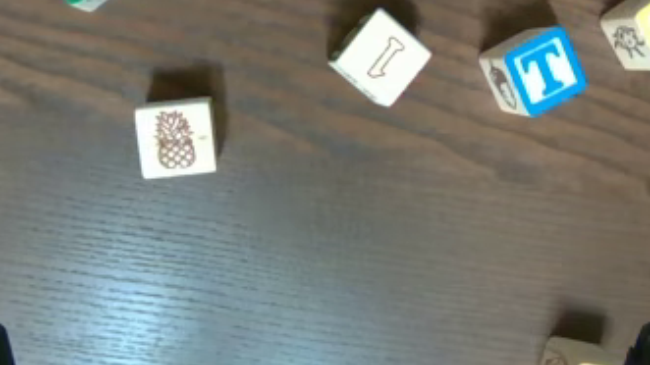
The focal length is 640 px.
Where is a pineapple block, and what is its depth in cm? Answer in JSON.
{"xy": [177, 120], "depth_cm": 26.1}
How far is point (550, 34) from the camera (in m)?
0.275
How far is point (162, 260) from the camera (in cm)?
29.8
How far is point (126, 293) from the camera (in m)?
0.298
